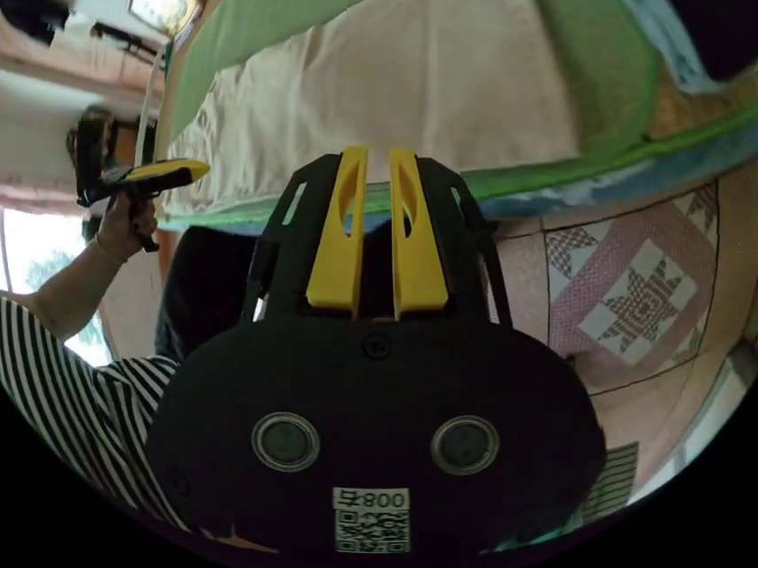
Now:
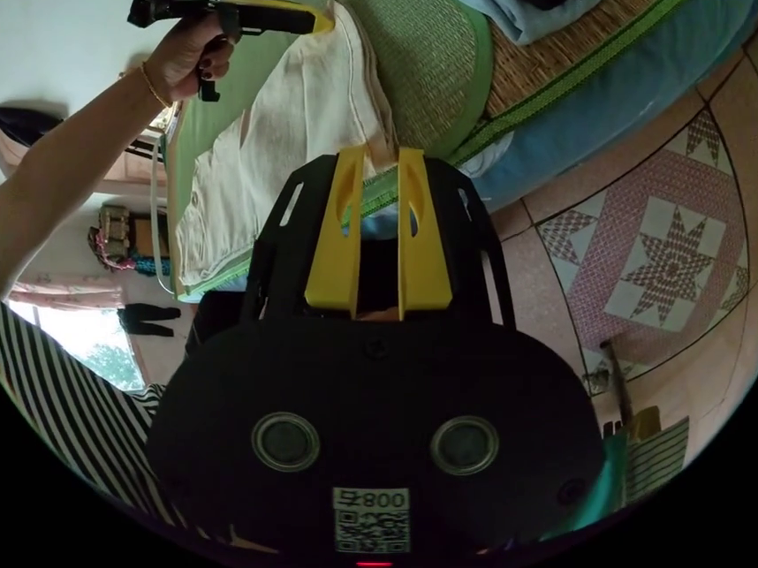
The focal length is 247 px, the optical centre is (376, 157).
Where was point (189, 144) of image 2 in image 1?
[204, 55]
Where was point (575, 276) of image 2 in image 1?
[564, 288]
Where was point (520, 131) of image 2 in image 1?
[660, 160]
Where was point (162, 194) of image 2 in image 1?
[156, 106]
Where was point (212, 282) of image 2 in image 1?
[208, 219]
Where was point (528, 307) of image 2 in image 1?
[517, 308]
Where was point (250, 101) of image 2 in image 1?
[320, 19]
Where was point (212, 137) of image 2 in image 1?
[246, 51]
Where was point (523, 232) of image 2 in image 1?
[530, 235]
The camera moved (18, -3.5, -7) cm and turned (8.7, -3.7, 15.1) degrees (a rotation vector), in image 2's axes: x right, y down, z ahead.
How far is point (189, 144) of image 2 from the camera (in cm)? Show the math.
Same point in image 1: (204, 55)
Lens distortion: too large to triangulate
Depth: about 101.7 cm
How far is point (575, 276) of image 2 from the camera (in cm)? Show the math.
Same point in image 1: (564, 288)
Lens distortion: too large to triangulate
Depth: about 70.3 cm
